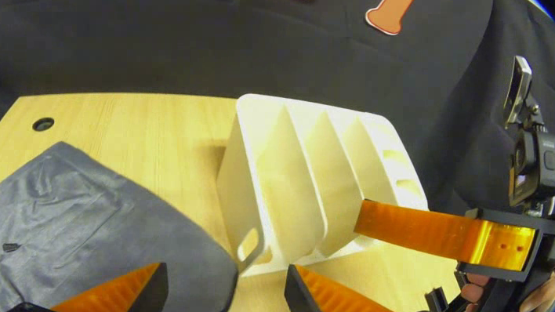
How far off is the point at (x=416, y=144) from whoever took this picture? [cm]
117.2 centimetres
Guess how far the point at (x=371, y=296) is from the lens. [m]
0.387 metres
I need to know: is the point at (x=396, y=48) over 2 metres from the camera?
No
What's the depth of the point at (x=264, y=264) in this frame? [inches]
14.5 inches
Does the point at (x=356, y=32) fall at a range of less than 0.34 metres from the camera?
No
